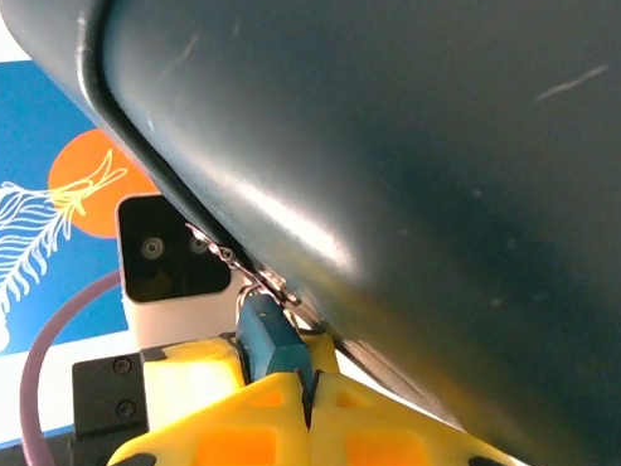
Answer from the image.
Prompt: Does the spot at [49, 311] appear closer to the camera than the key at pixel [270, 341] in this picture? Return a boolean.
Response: false

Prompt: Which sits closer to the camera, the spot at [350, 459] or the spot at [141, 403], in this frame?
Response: spot at [350, 459]

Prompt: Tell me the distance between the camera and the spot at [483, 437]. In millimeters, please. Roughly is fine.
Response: 68

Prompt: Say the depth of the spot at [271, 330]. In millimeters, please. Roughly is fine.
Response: 105

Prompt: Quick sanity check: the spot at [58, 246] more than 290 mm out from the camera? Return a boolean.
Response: true

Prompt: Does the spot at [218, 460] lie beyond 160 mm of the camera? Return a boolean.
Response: false

